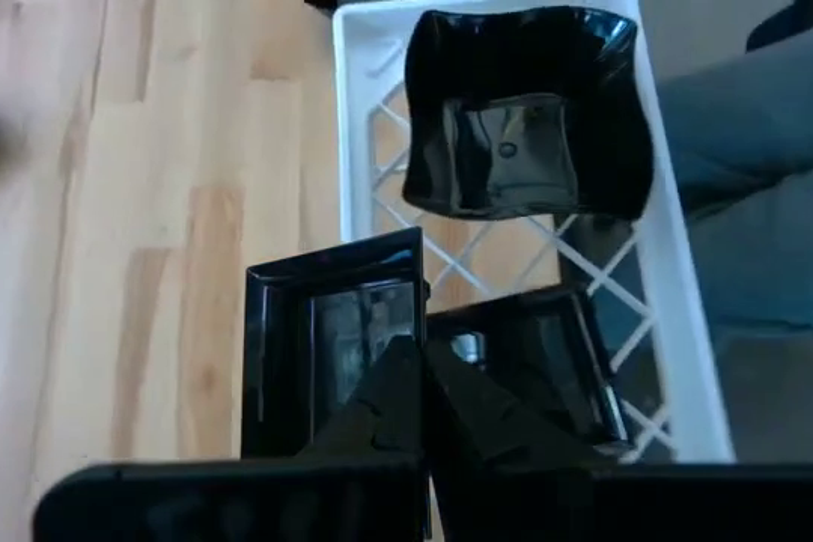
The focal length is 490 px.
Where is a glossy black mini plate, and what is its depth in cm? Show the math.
Location: (532, 134)
Opposite edges: (410, 112), (643, 112)
Size in pixels = 643 - 410 = 233 px
Actual size: about 8.7 cm
Distance = focal length * actual size / size in pixels = 490 * 8.7 / 233 = 18.3 cm
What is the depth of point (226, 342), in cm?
34.7
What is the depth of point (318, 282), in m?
0.136
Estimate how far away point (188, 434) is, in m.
0.333
